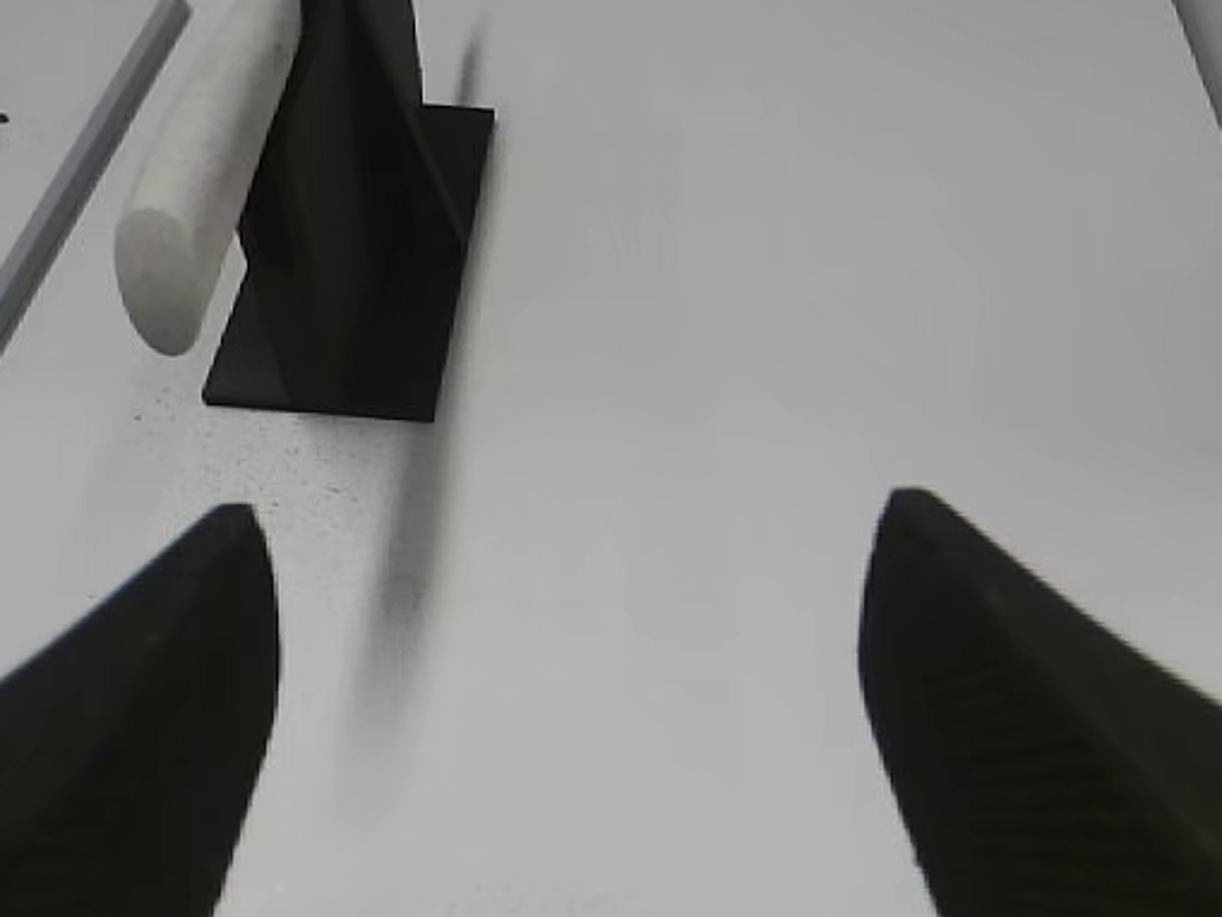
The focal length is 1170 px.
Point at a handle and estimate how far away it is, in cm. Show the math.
Location: (200, 147)
Edges: (156, 127), (259, 162)
Span in the image = √((259 - 156)² + (162 - 127)²) = 109 px
True span ≈ 2.5 cm
Depth = focal length · true span / span in the image = 1170 · 2.5 / 109 = 26.8 cm
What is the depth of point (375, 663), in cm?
34.6
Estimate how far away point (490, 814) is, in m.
0.32
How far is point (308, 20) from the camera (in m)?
0.34
